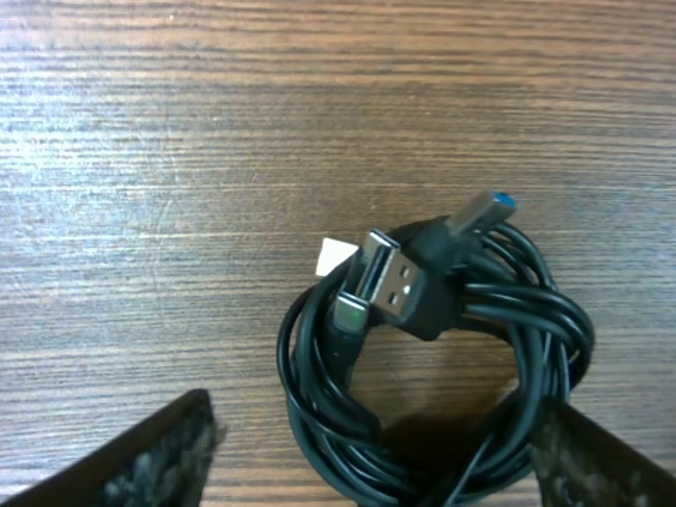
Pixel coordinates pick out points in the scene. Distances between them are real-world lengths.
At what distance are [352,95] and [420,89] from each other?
21mm

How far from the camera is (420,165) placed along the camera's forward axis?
142mm

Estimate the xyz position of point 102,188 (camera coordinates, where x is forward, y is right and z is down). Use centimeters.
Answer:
(14.4, -7.0, -2.0)

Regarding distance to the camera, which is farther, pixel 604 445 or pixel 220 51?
pixel 220 51

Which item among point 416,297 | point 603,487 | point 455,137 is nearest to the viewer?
point 603,487

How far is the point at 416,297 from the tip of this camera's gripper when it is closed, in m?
0.026

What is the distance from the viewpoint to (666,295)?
14.5 cm

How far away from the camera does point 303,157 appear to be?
0.142 meters

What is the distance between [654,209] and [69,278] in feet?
0.617

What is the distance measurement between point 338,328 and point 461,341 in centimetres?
5.7

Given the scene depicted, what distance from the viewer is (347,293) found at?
0.100m

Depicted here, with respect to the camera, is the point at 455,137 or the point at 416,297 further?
the point at 455,137

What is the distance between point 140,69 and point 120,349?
8.5 centimetres

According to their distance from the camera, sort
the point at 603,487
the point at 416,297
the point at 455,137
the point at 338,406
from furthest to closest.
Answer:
the point at 455,137, the point at 338,406, the point at 416,297, the point at 603,487

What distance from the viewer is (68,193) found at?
0.144 metres

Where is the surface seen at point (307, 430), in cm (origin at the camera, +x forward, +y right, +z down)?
(12.7, -0.8, 4.9)

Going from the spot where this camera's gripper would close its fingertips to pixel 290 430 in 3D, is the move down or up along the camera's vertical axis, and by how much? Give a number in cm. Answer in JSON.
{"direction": "down", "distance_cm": 2.3}

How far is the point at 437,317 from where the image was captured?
0.345ft

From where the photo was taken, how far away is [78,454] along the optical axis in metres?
0.150

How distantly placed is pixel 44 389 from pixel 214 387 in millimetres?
52

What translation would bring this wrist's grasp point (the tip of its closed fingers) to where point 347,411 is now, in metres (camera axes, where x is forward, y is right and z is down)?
(0.028, -0.005, 0.009)

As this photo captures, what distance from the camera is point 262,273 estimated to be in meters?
0.145

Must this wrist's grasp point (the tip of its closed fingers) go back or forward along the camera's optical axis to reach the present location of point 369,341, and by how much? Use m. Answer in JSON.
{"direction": "forward", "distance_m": 0.052}

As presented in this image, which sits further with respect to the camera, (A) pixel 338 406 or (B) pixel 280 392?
(B) pixel 280 392

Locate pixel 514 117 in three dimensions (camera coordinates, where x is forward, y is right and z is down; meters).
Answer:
(0.141, 0.057, -0.043)

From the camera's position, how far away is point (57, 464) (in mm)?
150
